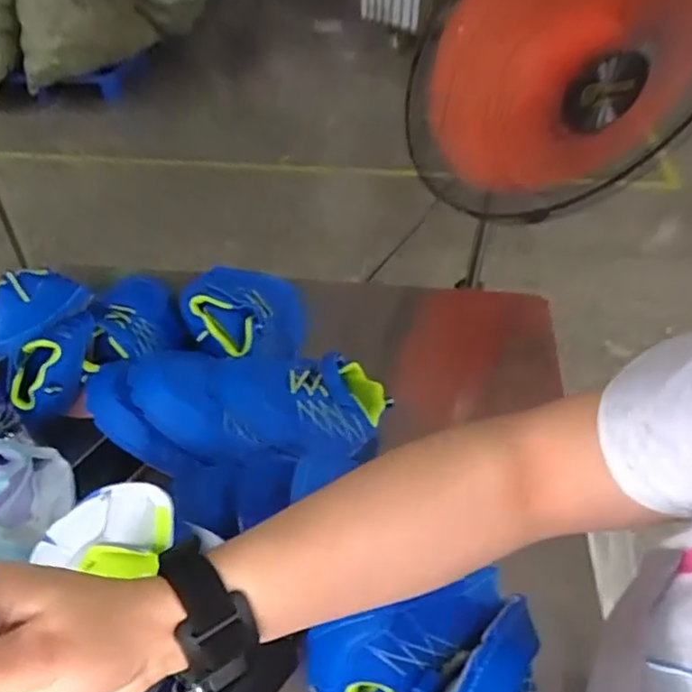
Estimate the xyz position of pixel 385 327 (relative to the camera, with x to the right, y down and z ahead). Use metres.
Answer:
(0.061, -0.022, 1.037)

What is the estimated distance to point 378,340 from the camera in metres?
1.058

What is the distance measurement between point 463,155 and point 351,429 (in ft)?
1.886

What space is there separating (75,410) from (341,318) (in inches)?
17.53

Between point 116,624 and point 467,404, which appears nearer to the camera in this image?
point 116,624

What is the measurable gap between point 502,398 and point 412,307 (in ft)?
0.927

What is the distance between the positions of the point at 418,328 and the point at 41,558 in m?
0.683

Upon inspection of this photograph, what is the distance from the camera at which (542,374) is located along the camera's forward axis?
113.3 cm

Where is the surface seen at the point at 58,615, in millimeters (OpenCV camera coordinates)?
(-113, 106, 217)

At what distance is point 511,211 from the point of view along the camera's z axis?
1149 mm

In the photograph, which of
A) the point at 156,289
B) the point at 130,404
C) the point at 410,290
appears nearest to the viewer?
the point at 130,404

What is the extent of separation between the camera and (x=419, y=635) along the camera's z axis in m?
0.418

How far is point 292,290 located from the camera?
97.5 centimetres

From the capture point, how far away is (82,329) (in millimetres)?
748

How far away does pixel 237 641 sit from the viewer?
0.257 meters

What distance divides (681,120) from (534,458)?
1.017 meters

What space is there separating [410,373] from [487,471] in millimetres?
797

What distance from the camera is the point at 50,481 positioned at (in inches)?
26.60

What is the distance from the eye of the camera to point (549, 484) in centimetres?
31.3

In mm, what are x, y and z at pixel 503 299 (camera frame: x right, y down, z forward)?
(240, -64, 1008)

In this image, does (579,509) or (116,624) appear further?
(579,509)

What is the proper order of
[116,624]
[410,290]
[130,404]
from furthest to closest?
[410,290]
[130,404]
[116,624]

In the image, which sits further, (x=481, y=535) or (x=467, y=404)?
(x=467, y=404)
